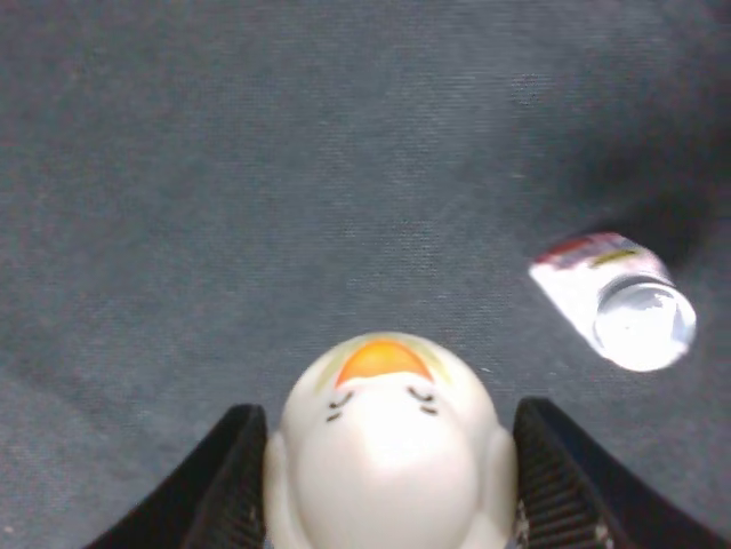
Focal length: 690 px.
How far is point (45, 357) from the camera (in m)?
0.331
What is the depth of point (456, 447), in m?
0.102
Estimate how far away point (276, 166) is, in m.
0.308
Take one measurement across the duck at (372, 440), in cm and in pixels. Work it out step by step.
True size ~ 4.0 cm
Edges: (268, 440), (513, 440)
Apparent size = 513 - 268 = 245 px
